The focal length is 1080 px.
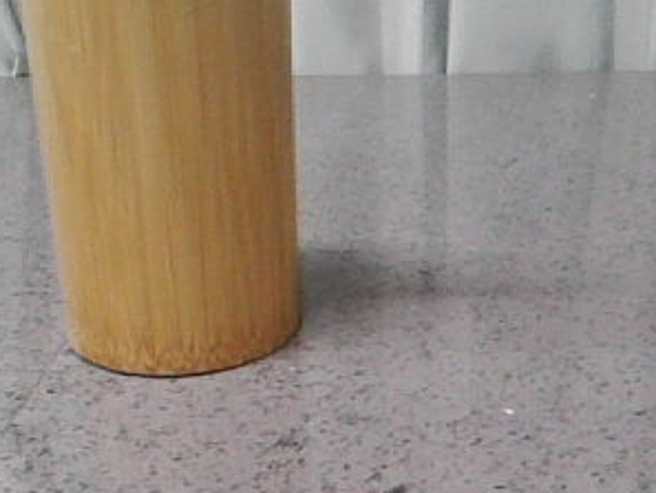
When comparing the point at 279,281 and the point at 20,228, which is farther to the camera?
the point at 20,228

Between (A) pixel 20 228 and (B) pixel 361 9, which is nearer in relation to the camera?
(A) pixel 20 228

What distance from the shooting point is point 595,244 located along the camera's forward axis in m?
0.45

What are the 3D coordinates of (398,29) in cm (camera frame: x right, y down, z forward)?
(4.9, -14.7, 75.6)

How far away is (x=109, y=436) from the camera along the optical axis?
0.31 m

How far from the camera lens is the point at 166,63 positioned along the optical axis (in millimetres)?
310

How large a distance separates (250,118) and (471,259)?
0.14 meters

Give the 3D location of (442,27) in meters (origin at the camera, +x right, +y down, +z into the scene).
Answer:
(0.079, -0.150, 0.760)

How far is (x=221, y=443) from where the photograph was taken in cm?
30.8

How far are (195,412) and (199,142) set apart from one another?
8.0 centimetres

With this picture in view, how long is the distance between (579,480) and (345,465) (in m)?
0.06

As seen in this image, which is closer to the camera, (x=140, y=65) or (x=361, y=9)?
(x=140, y=65)

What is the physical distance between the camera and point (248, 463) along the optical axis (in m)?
0.30

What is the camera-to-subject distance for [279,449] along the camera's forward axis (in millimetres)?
304

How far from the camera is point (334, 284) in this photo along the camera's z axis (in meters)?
0.41

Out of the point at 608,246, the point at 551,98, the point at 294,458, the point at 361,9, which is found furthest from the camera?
the point at 361,9

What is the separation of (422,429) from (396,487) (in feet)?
0.10

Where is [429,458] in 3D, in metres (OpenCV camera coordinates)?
(0.028, 0.058, 0.296)

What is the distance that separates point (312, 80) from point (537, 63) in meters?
0.15

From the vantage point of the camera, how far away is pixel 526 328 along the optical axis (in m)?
0.37

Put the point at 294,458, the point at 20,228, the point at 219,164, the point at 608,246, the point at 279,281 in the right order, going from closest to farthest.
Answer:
the point at 294,458 → the point at 219,164 → the point at 279,281 → the point at 608,246 → the point at 20,228

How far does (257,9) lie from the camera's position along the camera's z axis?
0.32 m

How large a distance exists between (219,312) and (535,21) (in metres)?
0.47
